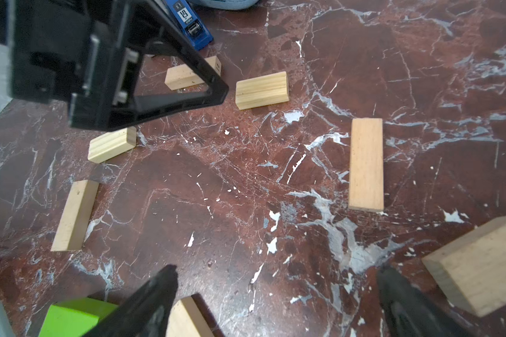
Suppose the wood block at pixel x=366, y=150 and the lime-green block at pixel x=72, y=317 swapped spots. In the image, which side of the lime-green block at pixel x=72, y=317 would the wood block at pixel x=366, y=150 then be on: left or right?
=> left
Would a robot that believes the wood block at pixel x=366, y=150 is further right than the lime-green block at pixel x=72, y=317 in this view be mistaken?
=> no
Would a line sliding down from the top of the photo reach the wood block at pixel x=366, y=150 before the lime-green block at pixel x=72, y=317?
=> yes
